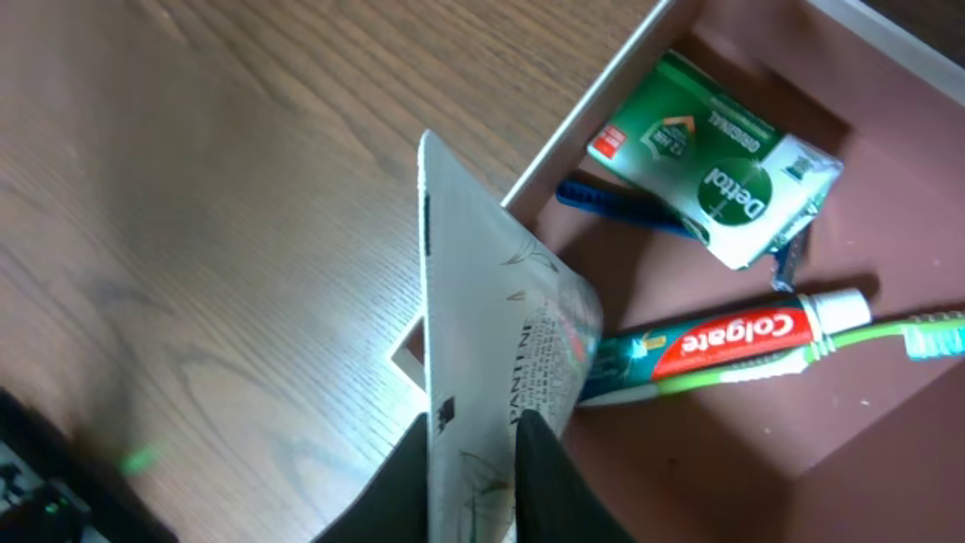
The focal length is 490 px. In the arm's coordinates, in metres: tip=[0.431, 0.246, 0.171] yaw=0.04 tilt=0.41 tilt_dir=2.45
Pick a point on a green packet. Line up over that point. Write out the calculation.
Green packet: at (735, 174)
Spot straight below the gripper: (581, 283)
Error right in the picture ≈ 0.064 m
Error up in the picture ≈ 0.056 m
Picture right, in the arm's axes = (cos(yaw), sin(yaw)) = (cos(0.04), sin(0.04)) = (0.999, 0.040)
Picture up, in the arm's axes = (-sin(yaw), cos(yaw)) = (-0.040, 0.999)
Move = error right × picture right + error up × picture up = 0.064 × (0.999, 0.040) + 0.056 × (-0.040, 0.999) = (0.062, 0.059) m
Goal = tip + move = (0.431, 0.246) + (0.062, 0.059) = (0.493, 0.305) m
Distance to move = √(0.062² + 0.059²) = 0.086 m
Lined up to begin with (within 0.02 m)? 0.086 ≥ 0.02, so no
